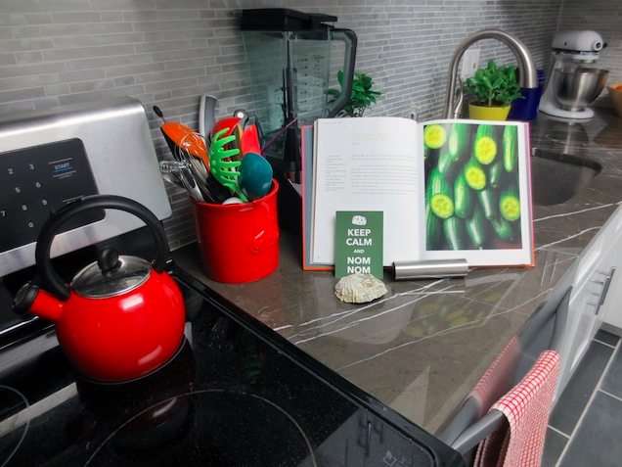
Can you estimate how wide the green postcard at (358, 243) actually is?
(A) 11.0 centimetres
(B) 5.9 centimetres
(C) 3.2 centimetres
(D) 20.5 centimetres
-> (A)
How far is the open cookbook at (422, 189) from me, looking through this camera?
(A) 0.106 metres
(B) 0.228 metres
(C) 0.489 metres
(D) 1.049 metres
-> (D)
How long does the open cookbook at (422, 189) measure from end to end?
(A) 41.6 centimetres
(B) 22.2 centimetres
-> (A)
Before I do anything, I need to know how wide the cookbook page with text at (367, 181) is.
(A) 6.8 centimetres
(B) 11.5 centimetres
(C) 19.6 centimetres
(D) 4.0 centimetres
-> (C)
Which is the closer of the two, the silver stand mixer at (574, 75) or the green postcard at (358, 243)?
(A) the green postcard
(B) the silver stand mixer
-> (A)
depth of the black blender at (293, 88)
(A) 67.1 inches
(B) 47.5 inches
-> (B)
